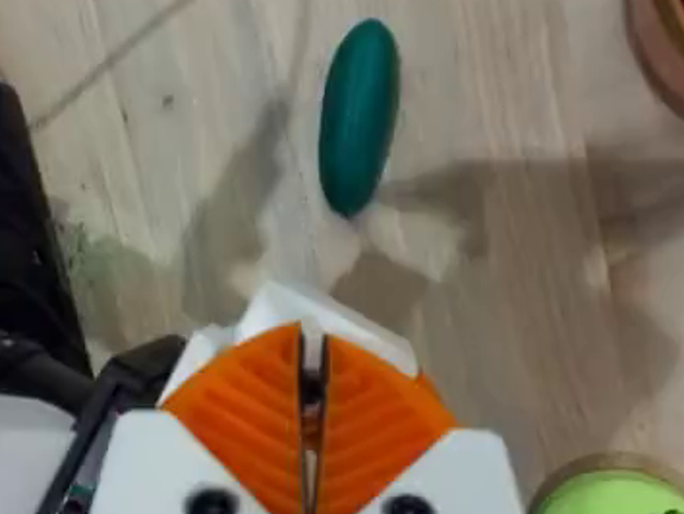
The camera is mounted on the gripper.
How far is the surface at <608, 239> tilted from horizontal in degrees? 0
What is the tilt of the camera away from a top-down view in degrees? 12
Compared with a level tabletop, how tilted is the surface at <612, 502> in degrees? 4
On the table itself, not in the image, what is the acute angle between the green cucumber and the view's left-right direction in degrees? 82
